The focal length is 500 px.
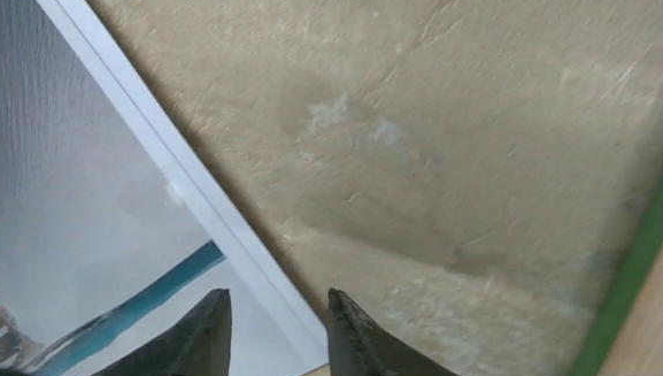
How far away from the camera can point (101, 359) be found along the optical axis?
22.0 centimetres

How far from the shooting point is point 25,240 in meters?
0.212

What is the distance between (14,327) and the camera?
23.1 centimetres

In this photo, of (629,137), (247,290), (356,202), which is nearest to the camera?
(629,137)

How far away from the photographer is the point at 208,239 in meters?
0.188

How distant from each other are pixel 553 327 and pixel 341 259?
0.070 m

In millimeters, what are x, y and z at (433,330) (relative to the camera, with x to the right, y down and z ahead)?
(35, 49, 174)

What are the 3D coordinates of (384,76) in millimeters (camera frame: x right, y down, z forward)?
(15, -33, 155)

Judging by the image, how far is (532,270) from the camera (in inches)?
6.25

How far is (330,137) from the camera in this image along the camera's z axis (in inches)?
6.47

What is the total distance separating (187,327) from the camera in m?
0.104

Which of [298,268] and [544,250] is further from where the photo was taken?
[298,268]

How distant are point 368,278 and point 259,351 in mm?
58

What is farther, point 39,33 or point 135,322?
point 135,322

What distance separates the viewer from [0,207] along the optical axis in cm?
21.0

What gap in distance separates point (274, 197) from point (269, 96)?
35mm

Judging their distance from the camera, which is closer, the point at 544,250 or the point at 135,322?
the point at 544,250

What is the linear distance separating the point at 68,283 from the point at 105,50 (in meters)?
0.106

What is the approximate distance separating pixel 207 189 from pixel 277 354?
71mm

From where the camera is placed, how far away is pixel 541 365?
0.167 meters

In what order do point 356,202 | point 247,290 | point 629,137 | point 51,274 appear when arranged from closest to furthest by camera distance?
1. point 629,137
2. point 356,202
3. point 247,290
4. point 51,274

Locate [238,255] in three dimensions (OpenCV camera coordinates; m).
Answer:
(-0.035, 0.026, 0.186)

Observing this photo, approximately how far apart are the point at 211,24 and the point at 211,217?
6.8 centimetres
